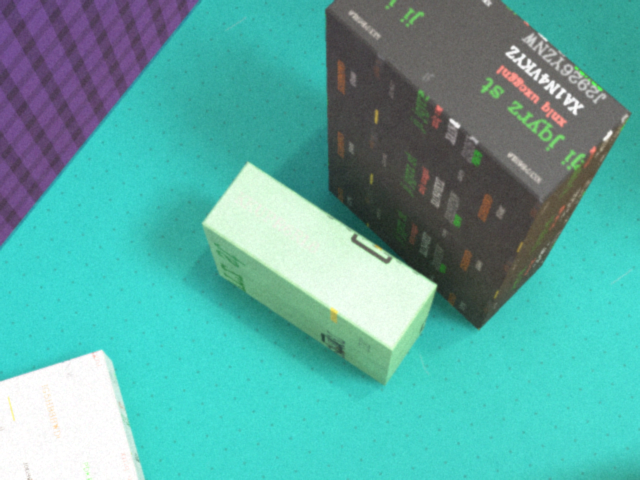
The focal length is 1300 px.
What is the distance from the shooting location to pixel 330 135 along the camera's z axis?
481mm

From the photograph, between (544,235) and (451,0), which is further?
(544,235)

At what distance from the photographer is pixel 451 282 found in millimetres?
506

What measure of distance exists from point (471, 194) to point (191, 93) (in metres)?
0.19

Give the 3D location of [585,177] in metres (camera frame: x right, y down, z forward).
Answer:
(0.083, -0.020, 0.406)

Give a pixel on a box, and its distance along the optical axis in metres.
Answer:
[460,139], 0.378 metres

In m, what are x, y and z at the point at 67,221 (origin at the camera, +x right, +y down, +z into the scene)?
(-0.106, -0.008, 0.545)

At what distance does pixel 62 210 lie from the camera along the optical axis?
1.793ft

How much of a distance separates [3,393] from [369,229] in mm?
162

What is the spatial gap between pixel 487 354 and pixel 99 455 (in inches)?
6.28

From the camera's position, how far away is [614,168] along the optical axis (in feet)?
1.80

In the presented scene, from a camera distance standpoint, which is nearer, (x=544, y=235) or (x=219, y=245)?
(x=544, y=235)

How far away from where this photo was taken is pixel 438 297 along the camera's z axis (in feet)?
1.75

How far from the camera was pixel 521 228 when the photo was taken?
395 mm

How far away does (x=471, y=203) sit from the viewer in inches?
16.29

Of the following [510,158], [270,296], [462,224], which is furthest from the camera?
[270,296]

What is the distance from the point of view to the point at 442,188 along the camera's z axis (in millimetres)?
425

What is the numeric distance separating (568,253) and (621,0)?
11.9 cm
